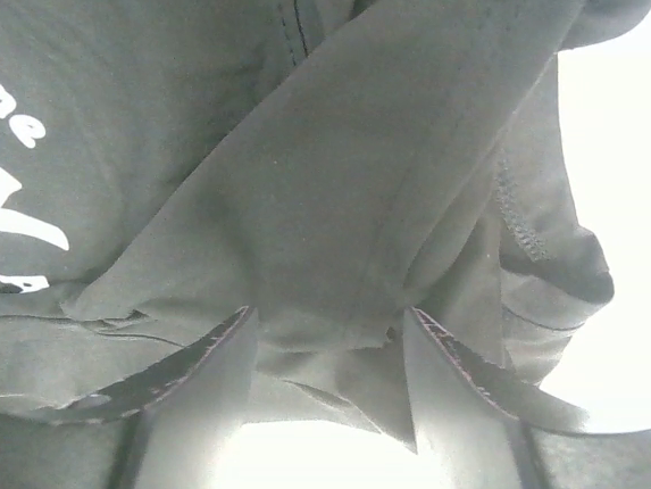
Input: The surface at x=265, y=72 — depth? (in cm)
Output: Somewhere near 13.7cm.
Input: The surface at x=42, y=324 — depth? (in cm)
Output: Roughly 18.5cm from the viewpoint.
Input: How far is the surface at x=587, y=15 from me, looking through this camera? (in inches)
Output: It's about 4.6in away.
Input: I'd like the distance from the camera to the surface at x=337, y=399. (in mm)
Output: I'd say 197mm.
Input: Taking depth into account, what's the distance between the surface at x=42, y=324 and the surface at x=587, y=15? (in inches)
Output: Looks like 8.9in.
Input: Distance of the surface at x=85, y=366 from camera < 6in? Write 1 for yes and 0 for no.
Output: 0
